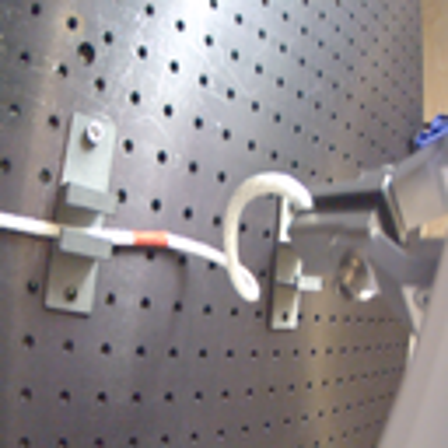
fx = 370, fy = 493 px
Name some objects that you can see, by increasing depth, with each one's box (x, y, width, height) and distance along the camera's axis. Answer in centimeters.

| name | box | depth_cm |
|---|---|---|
| gray metal bracket | [46, 112, 70, 203] | 18.5 |
| gray metal bracket | [270, 200, 52, 129] | 29.5 |

